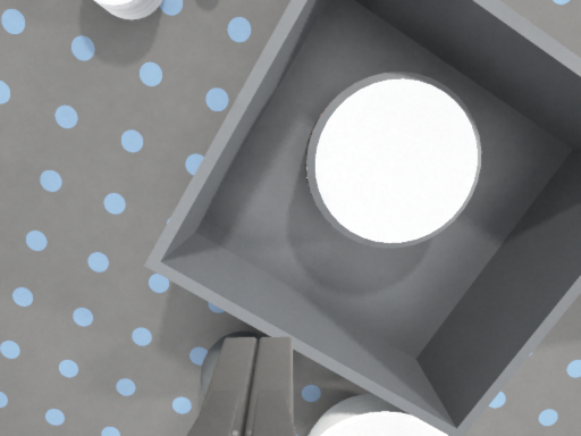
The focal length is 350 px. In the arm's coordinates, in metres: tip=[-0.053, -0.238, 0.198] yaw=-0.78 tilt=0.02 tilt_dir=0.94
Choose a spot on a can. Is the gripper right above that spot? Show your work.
Can: pixel (393, 159)
Spot straight below the gripper: (276, 243)
Gap right in the picture ~ 0.058 m
Gap up in the picture ~ 0.049 m
Picture right, in the arm's axes = (cos(yaw), sin(yaw)) = (cos(-0.78), sin(-0.78)) = (0.711, -0.703)
Picture up, in the arm's axes = (-sin(yaw), cos(yaw)) = (0.703, 0.711)
Move = gap right * picture right + gap up * picture up = 0.058 * (0.711, -0.703) + 0.049 * (0.703, 0.711) = (0.076, -0.006) m
New position = tip + move = (-0.053, -0.238) + (0.076, -0.006) = (0.023, -0.244) m
Distance to move = sqrt(0.076**2 + (-0.006)**2) = 0.076 m
Lined up (within 0.02 m)? 0.076 >= 0.02, so no
